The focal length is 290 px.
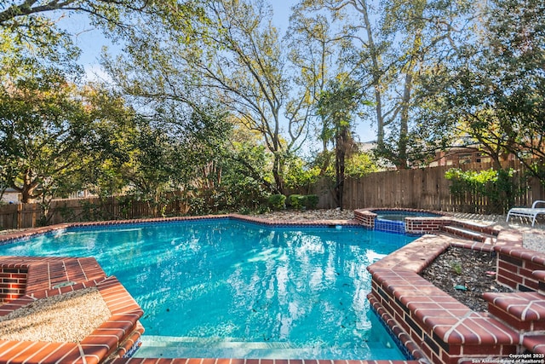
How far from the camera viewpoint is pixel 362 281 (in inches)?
164

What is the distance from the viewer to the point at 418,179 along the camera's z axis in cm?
1026

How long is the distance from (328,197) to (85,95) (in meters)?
10.3

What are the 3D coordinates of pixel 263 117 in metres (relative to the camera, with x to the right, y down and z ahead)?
(-0.40, -2.88, 12.76)

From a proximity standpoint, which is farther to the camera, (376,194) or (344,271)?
(376,194)

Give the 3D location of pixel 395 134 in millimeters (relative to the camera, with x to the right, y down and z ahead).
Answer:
(4282, -1660, 9969)

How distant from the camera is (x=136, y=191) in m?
11.3

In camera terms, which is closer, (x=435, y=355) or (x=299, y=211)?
(x=435, y=355)

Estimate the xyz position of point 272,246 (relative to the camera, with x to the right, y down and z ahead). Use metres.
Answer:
(0.01, 1.50, 6.63)

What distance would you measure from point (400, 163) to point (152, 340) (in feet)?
33.4

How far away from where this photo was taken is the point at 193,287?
13.6ft

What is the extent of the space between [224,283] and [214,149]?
813 centimetres

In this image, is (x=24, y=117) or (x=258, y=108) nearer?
(x=24, y=117)

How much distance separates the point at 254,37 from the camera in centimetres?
1142

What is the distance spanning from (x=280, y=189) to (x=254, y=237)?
525 cm

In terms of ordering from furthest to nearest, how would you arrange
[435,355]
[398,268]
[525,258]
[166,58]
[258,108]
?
[258,108] → [166,58] → [398,268] → [525,258] → [435,355]

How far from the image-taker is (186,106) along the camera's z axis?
11766mm

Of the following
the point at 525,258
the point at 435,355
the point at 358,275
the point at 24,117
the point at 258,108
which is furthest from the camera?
the point at 258,108

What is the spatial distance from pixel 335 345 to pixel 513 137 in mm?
8281

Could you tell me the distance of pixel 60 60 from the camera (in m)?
7.80

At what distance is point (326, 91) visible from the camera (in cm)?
1043

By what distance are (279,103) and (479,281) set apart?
36.0 ft

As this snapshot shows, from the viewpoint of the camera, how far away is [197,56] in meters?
11.0
